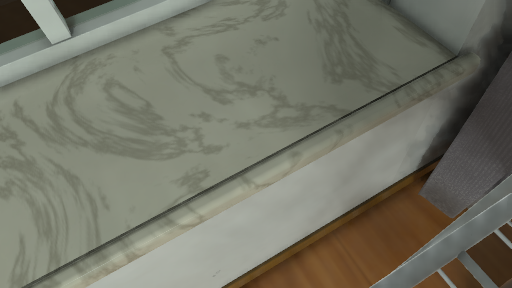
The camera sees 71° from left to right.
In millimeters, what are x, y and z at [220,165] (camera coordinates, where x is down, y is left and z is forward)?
(38, 62, 633)

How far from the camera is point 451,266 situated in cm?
113.3

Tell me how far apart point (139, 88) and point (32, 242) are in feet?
1.12

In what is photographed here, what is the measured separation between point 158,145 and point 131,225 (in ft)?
0.51

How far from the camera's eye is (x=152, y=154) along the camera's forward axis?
2.155 feet

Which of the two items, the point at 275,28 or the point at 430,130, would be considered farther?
the point at 430,130

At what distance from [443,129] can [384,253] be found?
1.424ft

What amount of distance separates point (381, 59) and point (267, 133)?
0.29 meters

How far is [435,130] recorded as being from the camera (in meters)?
1.03

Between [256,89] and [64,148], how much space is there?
0.38m

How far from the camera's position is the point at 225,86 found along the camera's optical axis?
2.407ft

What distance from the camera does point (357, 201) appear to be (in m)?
1.16

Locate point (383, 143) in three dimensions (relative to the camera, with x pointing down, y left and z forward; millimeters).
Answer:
(-1, -313, 887)

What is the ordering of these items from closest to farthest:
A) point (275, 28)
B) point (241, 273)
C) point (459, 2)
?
point (459, 2), point (275, 28), point (241, 273)

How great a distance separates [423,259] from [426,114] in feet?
2.43

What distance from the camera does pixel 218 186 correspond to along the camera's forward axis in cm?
61.3

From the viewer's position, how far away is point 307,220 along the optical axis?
40.68 inches

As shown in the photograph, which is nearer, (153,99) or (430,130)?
(153,99)

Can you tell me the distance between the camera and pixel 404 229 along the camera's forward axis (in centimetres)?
120.9

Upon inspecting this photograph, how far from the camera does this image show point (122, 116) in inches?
28.02

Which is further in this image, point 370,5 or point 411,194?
point 411,194

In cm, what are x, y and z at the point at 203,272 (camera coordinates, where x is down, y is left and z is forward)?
(32.3, 13.2, 90.8)

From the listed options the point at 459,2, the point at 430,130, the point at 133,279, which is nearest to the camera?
the point at 459,2
